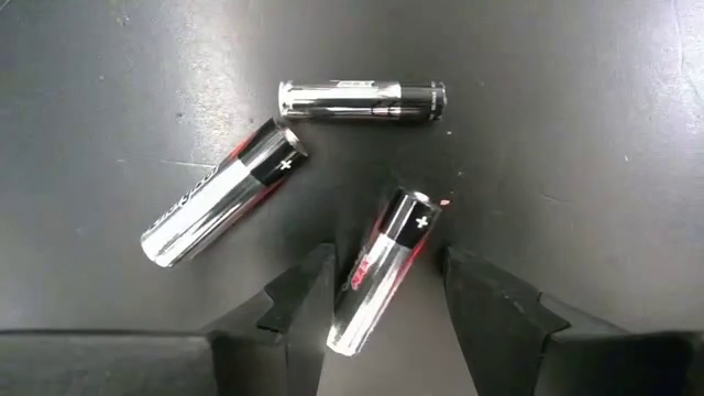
Prompt: the spot at pixel (x=482, y=289) further from lens than the spot at pixel (x=430, y=312)
Response: no

Prompt: The spot at pixel (x=250, y=295) is how far from the camera?
Response: 0.110 meters

Prompt: What's the depth of the spot at pixel (x=518, y=120) in this frame?
Response: 0.098 meters

Prompt: Which of the spot at pixel (x=413, y=359) and the spot at pixel (x=417, y=232) is at the greater distance from the camera?
Response: the spot at pixel (x=413, y=359)

